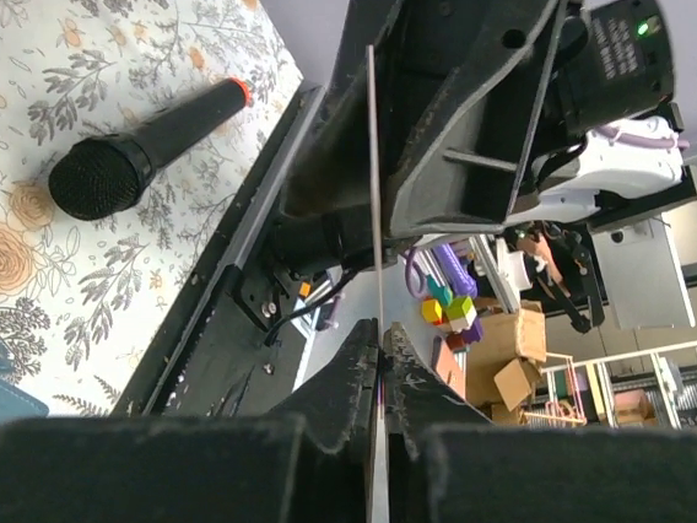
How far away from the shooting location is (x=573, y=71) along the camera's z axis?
0.800ft

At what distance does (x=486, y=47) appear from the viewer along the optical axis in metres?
0.16

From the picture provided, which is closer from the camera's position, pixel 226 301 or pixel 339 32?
pixel 226 301

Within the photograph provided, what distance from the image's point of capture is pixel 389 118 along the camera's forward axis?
0.621 feet

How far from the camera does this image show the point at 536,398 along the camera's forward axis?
4.24 metres

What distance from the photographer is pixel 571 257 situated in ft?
4.91

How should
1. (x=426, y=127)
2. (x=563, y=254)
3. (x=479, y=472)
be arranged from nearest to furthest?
(x=479, y=472) → (x=426, y=127) → (x=563, y=254)

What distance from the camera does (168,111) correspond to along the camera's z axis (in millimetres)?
414

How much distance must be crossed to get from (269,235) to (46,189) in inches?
8.45

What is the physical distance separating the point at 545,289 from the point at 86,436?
65.61 inches

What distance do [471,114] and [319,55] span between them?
24.22 inches

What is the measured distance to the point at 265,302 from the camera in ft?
1.60

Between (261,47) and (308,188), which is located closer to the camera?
(308,188)

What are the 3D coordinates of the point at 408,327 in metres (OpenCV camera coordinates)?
(0.093, 0.101, 0.810)

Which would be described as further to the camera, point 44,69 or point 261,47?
point 261,47

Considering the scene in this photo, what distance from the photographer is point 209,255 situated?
1.501 ft

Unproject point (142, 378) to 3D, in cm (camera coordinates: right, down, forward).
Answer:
(-13.9, 8.0, 36.8)

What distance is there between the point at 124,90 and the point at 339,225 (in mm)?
203

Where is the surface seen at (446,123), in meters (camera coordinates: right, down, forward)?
(0.027, -0.038, 0.143)

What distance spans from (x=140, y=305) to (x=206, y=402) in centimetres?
9.0

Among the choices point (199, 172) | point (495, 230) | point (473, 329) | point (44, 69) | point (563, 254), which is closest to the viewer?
point (495, 230)

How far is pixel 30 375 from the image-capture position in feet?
0.98

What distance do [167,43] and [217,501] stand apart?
517 mm
